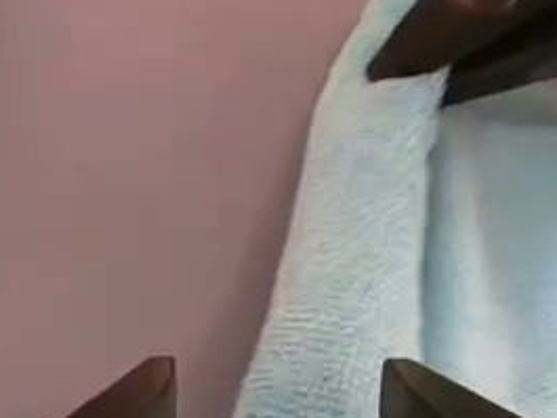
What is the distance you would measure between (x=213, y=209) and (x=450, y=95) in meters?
0.08

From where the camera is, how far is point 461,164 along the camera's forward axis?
21.7cm

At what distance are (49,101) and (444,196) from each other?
0.12 meters

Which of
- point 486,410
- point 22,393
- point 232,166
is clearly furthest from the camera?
point 232,166

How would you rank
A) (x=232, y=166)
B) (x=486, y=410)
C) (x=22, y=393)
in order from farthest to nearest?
(x=232, y=166) > (x=22, y=393) > (x=486, y=410)

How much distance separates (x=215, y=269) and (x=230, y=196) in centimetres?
2.6

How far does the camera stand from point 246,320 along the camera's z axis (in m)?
0.18

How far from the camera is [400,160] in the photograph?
0.19 meters

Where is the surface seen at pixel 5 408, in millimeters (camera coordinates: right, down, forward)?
(-63, 46, 148)

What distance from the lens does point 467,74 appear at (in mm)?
207

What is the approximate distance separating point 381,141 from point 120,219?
0.250 ft

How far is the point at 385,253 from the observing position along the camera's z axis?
177mm

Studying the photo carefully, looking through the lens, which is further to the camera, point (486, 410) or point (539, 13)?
point (539, 13)

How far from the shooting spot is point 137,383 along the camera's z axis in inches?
3.54

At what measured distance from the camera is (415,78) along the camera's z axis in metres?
0.21

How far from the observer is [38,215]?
17.9 cm

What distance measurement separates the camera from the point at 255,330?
7.22 inches

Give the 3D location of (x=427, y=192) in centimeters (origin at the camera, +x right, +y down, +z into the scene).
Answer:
(4.3, -0.4, 20.6)

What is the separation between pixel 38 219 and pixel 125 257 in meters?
0.03

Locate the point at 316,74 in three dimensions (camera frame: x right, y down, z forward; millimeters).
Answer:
(12, -47, 248)

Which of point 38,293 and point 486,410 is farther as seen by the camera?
point 38,293

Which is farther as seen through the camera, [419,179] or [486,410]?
[419,179]

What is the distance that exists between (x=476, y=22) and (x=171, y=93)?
9.2 cm
